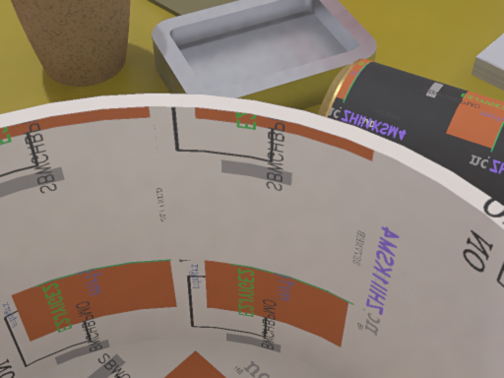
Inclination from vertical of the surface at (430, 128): 62 degrees
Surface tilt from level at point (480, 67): 90 degrees
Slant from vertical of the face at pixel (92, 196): 0 degrees
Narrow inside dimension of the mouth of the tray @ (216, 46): 2 in
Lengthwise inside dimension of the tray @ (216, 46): 3 in
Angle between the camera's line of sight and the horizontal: 47 degrees
